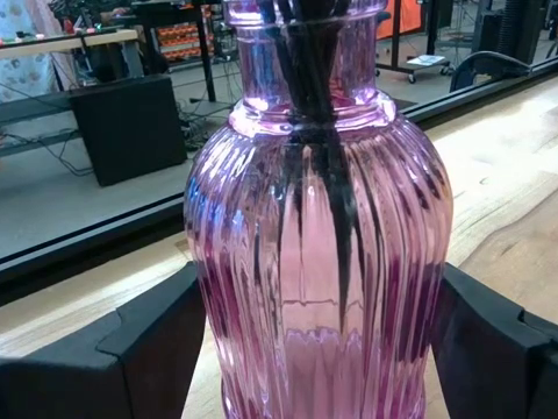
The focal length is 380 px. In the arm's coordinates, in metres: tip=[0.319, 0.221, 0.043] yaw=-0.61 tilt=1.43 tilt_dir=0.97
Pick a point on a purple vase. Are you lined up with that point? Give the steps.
Purple vase: at (317, 256)
Where the gripper would land if it went straight down: (311, 399)
Gap right in the picture ≈ 0.001 m
Gap up in the picture ≈ -0.026 m (measured parallel to the ground, though from here the point appears above the landing spot)
Picture right, in the arm's axes = (cos(yaw), sin(yaw)) = (cos(-0.61), sin(-0.61)) = (0.820, -0.573)
Picture up, in the arm's axes = (-sin(yaw), cos(yaw)) = (0.573, 0.820)
Move = gap right × picture right + gap up × picture up = 0.001 × (0.820, -0.573) + (-0.026) × (0.573, 0.820) = (-0.014, -0.022) m
Goal = tip + move = (0.319, 0.221) + (-0.014, -0.022) = (0.305, 0.199) m
Length of the move = √((-0.014)² + (-0.022)²) = 0.026 m
Lined up (within 0.02 m)? 0.026 ≥ 0.02, so no
